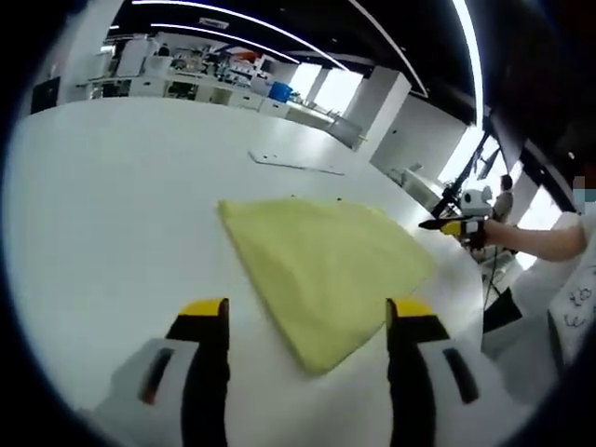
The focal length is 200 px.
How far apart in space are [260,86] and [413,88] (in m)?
4.038

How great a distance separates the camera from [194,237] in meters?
0.174

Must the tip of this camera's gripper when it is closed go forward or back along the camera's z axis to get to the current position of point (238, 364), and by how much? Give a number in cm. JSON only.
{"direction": "back", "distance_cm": 2.1}

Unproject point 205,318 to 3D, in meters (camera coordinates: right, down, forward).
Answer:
(-0.048, 0.049, 0.076)

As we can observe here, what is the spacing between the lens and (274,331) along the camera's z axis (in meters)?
0.139

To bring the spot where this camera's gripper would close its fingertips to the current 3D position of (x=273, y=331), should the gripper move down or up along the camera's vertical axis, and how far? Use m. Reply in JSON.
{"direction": "down", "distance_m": 0.042}

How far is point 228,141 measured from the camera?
410 mm

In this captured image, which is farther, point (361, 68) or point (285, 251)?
point (361, 68)

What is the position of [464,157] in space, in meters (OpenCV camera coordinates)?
(3.798, -1.432, 3.405)

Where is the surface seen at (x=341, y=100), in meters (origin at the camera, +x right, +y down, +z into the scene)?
(1.082, -3.617, 5.206)

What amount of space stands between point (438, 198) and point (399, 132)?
3.668 metres

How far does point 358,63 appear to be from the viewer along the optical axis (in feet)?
14.222

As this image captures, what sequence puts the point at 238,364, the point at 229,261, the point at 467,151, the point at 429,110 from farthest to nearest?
the point at 429,110
the point at 467,151
the point at 229,261
the point at 238,364

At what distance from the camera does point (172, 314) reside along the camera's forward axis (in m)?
0.108

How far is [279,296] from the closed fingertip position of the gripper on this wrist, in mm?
43

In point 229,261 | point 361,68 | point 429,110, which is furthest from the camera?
point 361,68

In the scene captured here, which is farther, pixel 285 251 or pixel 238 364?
pixel 285 251

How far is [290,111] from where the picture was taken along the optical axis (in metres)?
2.580

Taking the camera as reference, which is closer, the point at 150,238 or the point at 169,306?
the point at 169,306

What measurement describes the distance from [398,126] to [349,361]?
570.3 centimetres

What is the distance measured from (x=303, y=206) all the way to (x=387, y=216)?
0.251m

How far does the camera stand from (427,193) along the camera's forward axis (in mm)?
1894

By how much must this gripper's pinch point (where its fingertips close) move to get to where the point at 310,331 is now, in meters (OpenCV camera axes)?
(0.006, 0.044, 0.018)

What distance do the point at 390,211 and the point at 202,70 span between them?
20.708 feet

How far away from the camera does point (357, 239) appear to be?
0.294 m

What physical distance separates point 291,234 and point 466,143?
5.277 meters

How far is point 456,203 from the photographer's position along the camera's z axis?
2.539 ft
